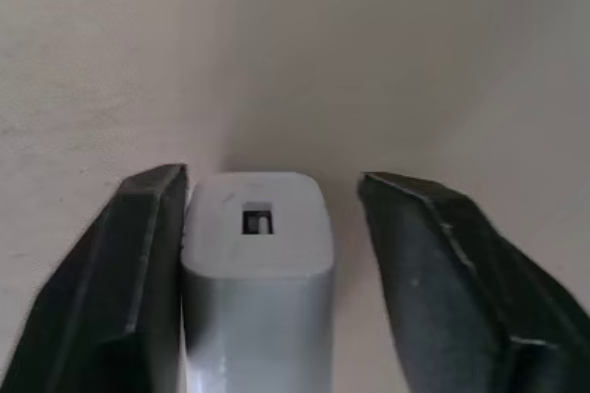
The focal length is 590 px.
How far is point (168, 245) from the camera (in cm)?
8.2
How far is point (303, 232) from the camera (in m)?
0.089
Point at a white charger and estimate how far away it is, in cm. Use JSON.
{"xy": [259, 241], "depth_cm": 8.7}
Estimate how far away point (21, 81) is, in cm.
11.2
